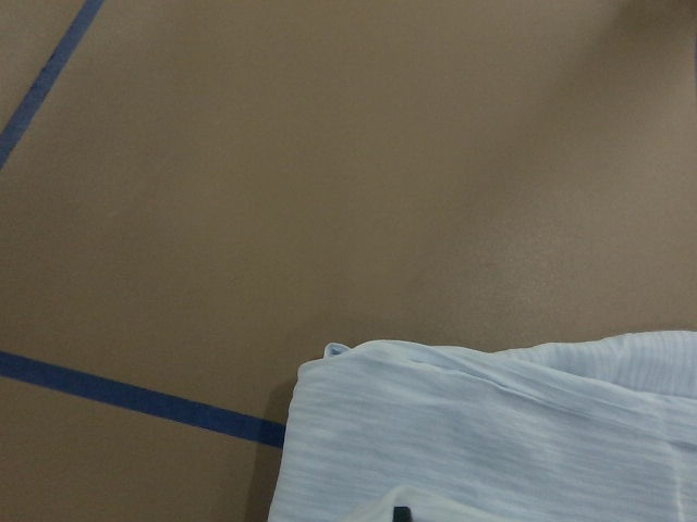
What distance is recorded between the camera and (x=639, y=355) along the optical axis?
0.257m

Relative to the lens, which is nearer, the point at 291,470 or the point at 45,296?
the point at 291,470

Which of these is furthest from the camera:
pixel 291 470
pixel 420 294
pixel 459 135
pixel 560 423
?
pixel 459 135

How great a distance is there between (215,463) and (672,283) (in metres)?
0.261

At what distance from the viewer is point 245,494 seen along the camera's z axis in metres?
0.216

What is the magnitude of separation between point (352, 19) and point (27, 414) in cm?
28.6

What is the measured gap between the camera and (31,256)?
241 millimetres

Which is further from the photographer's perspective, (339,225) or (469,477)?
(339,225)

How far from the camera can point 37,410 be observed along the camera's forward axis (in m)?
0.217

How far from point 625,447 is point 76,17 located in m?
0.376

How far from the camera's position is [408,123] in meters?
0.303

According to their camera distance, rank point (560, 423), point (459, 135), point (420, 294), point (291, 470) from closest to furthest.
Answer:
point (291, 470), point (560, 423), point (420, 294), point (459, 135)

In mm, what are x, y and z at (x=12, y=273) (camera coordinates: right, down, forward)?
(-158, 4, 237)

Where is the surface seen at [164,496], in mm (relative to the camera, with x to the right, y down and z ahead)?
(-77, 97, 211)

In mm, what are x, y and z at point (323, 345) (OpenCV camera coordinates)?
(-12, 39, 245)

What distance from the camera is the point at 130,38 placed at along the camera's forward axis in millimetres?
297

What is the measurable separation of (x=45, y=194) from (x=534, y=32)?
0.320m

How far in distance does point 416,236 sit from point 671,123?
0.661ft

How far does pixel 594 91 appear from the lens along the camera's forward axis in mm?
334

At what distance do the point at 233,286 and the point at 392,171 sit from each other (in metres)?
0.111

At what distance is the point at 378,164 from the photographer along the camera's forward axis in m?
0.289

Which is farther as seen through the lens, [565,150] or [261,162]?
[565,150]

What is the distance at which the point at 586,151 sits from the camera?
314 mm
